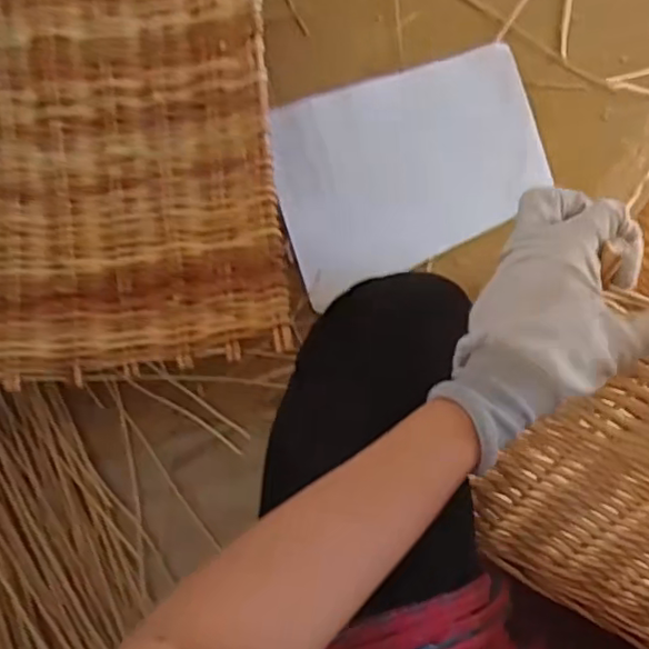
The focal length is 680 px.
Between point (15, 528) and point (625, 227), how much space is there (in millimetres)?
730

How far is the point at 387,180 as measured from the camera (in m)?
0.919

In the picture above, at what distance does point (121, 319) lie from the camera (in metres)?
0.726

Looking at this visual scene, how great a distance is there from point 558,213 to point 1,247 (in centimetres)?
57.3

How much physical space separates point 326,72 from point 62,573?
0.712 meters

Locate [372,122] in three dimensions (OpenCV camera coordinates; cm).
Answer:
(6.2, -23.3, 91.8)

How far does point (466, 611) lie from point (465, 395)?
18.2cm

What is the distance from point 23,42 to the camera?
814mm

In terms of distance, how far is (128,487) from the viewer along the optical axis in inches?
31.66

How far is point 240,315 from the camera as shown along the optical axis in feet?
2.381

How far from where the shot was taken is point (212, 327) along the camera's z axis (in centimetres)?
72.2

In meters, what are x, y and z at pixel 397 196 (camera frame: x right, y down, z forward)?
(0.095, -0.148, 0.920)

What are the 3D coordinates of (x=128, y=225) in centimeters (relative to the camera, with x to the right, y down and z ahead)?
(-20.5, -9.1, 76.0)

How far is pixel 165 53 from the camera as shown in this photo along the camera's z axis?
0.808m

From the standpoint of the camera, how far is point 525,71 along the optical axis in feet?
3.062

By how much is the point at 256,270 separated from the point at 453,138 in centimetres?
35.1

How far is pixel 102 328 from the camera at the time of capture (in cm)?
73.3
